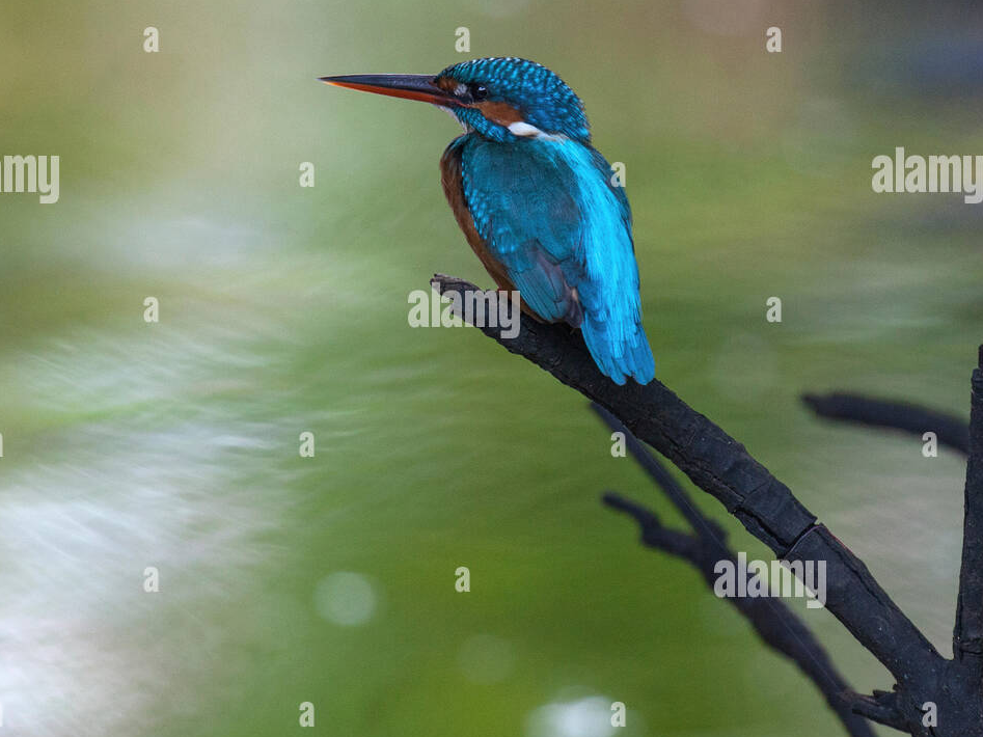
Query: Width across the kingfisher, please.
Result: Around 46 mm, I'd say.
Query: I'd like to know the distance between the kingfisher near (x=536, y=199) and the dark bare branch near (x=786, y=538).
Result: Around 125 mm, point to point.
